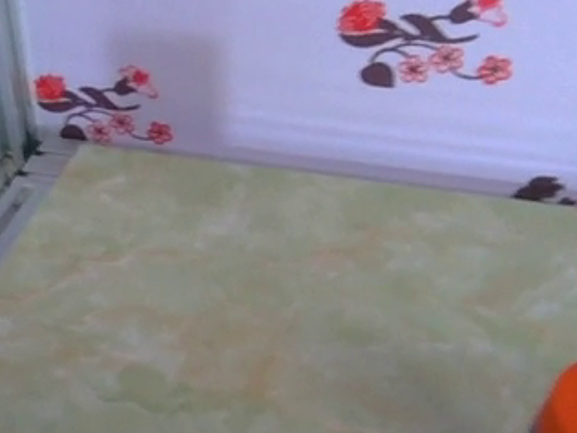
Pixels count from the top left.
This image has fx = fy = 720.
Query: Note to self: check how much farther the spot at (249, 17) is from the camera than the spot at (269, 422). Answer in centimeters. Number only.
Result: 14.7
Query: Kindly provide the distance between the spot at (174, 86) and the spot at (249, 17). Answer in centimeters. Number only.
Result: 8.1
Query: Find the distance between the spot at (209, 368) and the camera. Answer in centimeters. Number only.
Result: 37.1
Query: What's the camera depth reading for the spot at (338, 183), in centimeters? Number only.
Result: 51.7
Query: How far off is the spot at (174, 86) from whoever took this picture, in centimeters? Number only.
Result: 53.4
